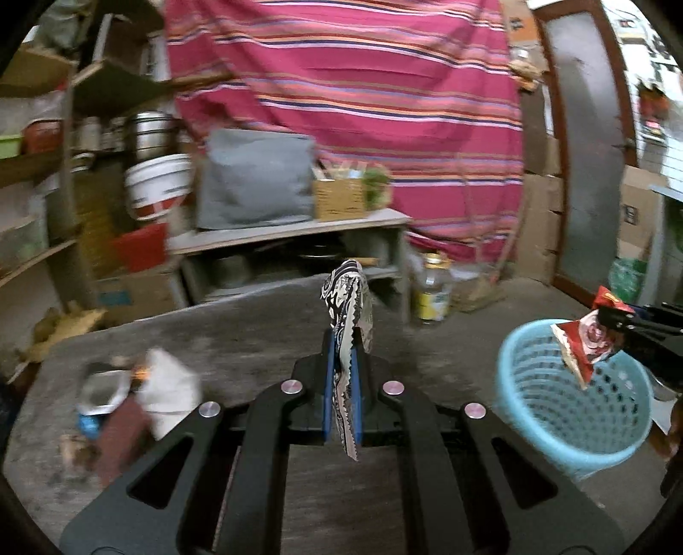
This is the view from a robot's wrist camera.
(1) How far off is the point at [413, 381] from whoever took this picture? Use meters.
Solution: 0.257 m.
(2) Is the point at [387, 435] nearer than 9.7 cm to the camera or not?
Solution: Yes.
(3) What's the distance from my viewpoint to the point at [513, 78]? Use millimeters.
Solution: 997 mm.
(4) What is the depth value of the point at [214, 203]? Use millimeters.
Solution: 880 mm.
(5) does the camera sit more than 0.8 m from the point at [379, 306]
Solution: No.
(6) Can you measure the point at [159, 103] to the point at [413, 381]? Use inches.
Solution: 56.4 in.
